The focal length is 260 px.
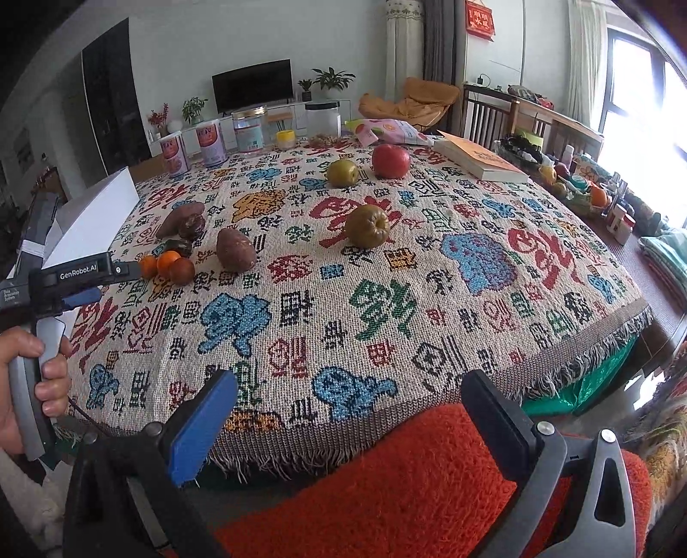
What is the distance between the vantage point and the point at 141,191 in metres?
0.530

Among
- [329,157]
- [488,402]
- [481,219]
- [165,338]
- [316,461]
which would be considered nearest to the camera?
[488,402]

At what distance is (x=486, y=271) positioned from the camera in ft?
0.877

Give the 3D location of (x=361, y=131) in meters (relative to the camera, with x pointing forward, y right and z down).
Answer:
(0.549, 0.034, -0.396)

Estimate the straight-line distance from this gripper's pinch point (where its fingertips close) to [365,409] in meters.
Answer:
0.064

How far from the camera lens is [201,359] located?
20.1 centimetres

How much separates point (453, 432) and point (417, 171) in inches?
17.87

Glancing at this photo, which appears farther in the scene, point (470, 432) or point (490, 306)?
point (490, 306)

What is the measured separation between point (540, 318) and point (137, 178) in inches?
134.58

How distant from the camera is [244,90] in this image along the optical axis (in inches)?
81.51

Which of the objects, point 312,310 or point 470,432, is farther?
point 312,310

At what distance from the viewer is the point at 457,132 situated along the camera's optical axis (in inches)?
79.57

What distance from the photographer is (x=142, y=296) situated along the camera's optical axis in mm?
257

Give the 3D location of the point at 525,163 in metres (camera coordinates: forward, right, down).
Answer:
(0.645, 0.588, -0.436)

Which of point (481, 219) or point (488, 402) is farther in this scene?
point (481, 219)

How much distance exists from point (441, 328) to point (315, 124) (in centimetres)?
56.9

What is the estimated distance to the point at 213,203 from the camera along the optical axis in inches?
15.70

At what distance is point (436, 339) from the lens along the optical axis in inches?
8.37

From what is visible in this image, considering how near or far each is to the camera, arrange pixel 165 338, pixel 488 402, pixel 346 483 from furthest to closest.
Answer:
pixel 165 338
pixel 346 483
pixel 488 402

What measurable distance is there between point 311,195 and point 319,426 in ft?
1.072

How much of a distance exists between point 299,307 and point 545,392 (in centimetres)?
24.9

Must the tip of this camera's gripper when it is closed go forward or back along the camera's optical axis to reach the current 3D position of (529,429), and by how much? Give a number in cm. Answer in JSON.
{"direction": "back", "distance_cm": 6.7}

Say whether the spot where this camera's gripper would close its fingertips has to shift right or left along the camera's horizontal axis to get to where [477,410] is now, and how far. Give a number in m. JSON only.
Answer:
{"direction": "right", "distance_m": 0.051}

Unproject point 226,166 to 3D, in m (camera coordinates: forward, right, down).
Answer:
(0.540, -0.295, -0.314)

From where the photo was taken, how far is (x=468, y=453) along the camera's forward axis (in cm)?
11.4

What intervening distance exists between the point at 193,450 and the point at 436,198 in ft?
1.369

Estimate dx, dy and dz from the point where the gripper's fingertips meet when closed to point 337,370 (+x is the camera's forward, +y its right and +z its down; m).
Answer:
(0.067, -0.009, 0.020)
